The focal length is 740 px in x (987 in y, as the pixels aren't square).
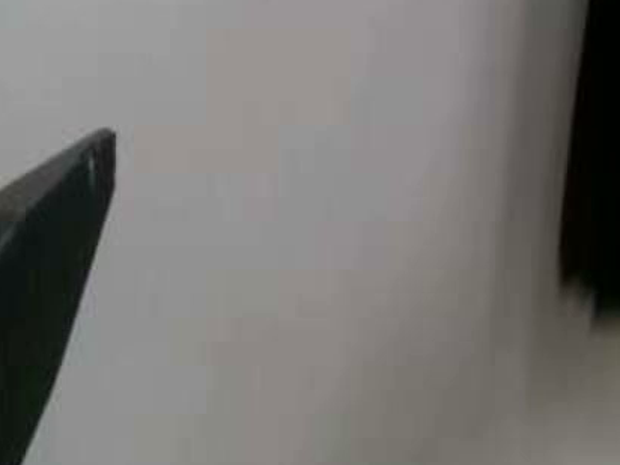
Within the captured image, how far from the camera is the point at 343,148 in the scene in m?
0.42

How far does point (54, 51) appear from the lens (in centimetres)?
41.6

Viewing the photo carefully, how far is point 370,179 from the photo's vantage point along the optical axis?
1.377 ft

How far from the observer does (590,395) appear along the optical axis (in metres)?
0.44

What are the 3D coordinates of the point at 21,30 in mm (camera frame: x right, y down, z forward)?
(-161, -85, 415)

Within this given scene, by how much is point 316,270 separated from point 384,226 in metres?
0.04

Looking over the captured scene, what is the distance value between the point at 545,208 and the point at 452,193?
2.13 inches

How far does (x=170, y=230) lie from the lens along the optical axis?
43.5cm

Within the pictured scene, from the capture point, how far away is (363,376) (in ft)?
1.47

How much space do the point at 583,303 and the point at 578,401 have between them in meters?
0.05

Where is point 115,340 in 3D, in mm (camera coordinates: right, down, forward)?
(-115, 48, 452)

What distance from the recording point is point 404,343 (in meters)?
0.44

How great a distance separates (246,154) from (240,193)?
0.058ft

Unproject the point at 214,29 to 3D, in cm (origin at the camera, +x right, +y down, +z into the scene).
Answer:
(-5.2, -8.5, 40.7)

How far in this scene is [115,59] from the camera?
414 millimetres

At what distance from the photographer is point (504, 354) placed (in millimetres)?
438

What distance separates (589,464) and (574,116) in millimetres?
180

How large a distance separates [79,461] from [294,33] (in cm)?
23.8
